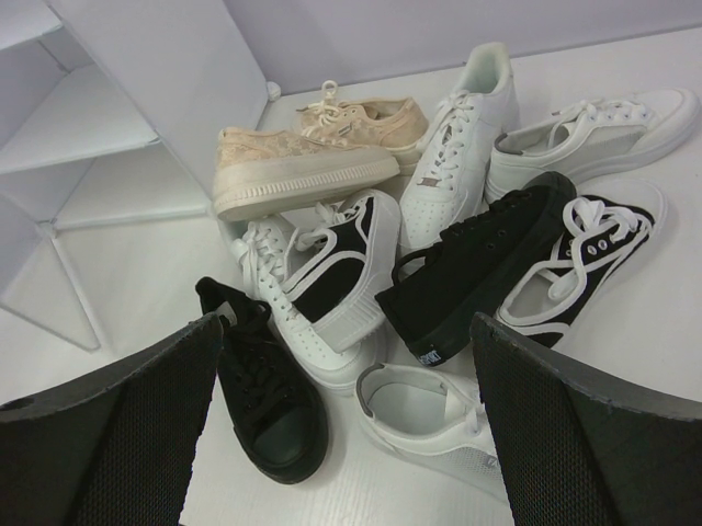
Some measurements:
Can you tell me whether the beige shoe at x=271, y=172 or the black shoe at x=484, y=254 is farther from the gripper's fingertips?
The beige shoe.

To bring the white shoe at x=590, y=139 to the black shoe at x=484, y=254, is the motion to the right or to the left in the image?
Left.

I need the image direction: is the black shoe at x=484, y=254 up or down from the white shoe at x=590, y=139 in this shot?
Down.

